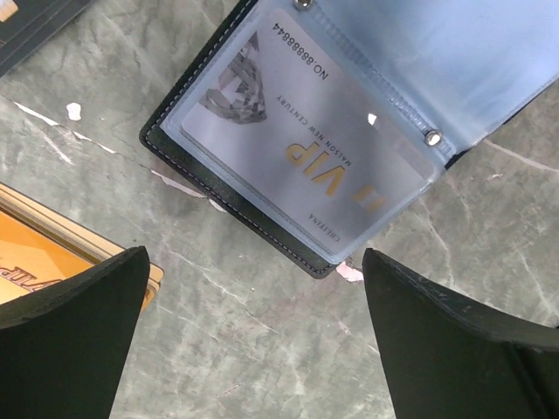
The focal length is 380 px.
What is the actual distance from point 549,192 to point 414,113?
0.078 meters

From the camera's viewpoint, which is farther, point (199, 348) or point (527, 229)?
point (199, 348)

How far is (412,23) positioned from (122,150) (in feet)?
0.395

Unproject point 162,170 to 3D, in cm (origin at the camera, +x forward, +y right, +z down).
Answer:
(16.0, -5.0, -1.7)

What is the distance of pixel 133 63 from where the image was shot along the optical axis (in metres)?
0.141

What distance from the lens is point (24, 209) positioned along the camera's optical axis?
16.5 centimetres

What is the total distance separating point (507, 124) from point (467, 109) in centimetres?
2.5

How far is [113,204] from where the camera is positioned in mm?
166

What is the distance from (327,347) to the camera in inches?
8.07

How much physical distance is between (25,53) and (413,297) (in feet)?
0.499

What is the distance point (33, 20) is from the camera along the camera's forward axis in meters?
0.126

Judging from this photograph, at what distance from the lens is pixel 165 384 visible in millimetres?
216

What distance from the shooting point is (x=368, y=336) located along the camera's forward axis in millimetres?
202

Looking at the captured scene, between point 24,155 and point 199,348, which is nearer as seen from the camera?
point 24,155

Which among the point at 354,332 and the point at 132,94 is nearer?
the point at 132,94

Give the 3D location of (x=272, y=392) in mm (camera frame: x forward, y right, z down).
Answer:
(220, -4, 107)

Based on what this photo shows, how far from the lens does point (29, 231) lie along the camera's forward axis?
0.163m
